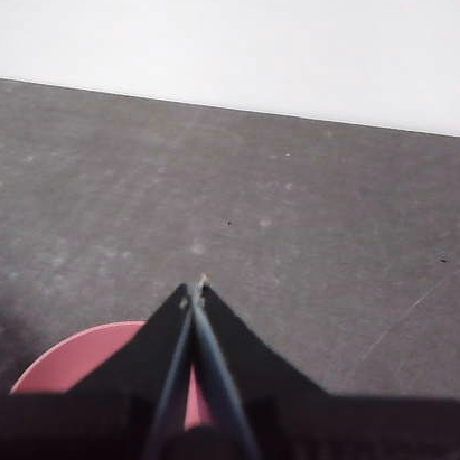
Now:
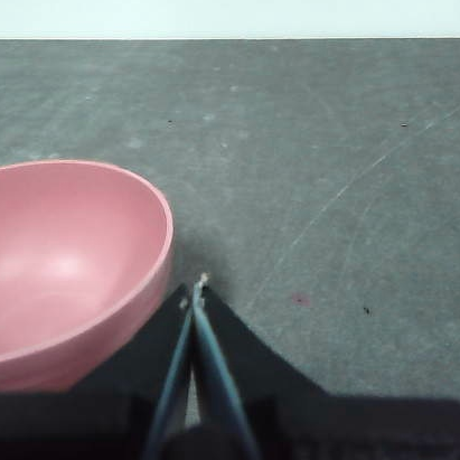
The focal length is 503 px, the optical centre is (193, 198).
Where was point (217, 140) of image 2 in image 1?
[272, 255]
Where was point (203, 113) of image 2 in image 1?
[259, 216]
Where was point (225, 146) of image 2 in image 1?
[278, 263]
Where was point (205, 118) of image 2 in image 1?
[261, 223]
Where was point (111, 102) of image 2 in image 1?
[176, 190]
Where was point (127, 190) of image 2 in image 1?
hidden
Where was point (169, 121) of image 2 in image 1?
[229, 223]
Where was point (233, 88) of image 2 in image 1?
[288, 187]
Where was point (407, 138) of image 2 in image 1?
[445, 277]
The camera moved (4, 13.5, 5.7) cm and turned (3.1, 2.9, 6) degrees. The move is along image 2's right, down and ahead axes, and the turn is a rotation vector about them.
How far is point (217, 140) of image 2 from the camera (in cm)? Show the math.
In image 1: (272, 255)
Lens distortion: small
With the camera's turn undone = (272, 255) rotated by (-3.1, -2.9, -6) degrees = (254, 275)
Disparity in y = 275 - 140 = 135 px
Pixels from centre = 275 - 198 = 77 px
Depth = (focal length · move down - pixels from centre · move ahead) / disparity = (503 · 13.5 - 77 · 5.7) / 135 = (6790.5 - 438.9) / 135 = 6351.6 / 135 = 47.0 cm
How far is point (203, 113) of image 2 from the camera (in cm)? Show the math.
In image 1: (259, 216)
Lens distortion: small
With the camera's turn undone = (259, 216) rotated by (-3.1, -2.9, -6) degrees = (236, 237)
Disparity in y = 237 - 113 = 124 px
Pixels from centre = 237 - 198 = 39 px
Depth = (focal length · move down - pixels from centre · move ahead) / disparity = (503 · 13.5 - 39 · 5.7) / 124 = (6790.5 - 222.3) / 124 = 6568.2 / 124 = 53.0 cm
